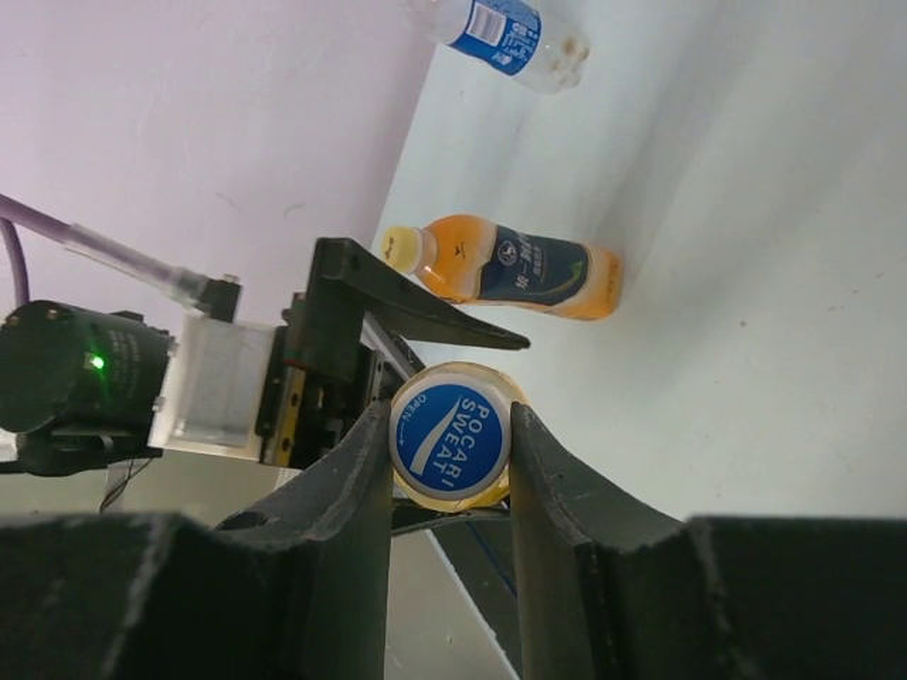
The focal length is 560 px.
If the yellow cap at 401,244 had to go to where the tall yellow juice bottle at 468,258 is, what would the move be in the camera's left/right, up/down and forward/back directions? Use centimeters. Count right and up and forward as positive.
[4.4, -0.6, 2.1]

Is a gripper opening of 3cm too small to fit around the tall yellow juice bottle? Write 1 for yes and 0 for no.
1

